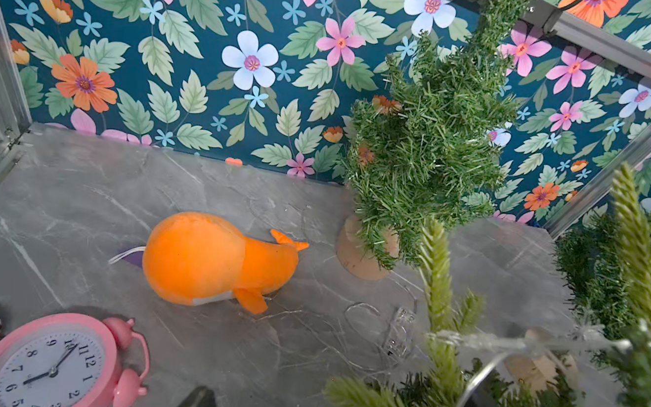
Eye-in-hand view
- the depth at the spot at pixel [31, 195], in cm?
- 48cm
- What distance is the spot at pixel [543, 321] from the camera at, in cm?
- 62cm
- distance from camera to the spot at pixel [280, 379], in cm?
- 41cm
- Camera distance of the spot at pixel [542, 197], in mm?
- 824mm
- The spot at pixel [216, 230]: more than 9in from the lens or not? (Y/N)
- Y
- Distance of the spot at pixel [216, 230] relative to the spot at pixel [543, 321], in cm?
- 63cm
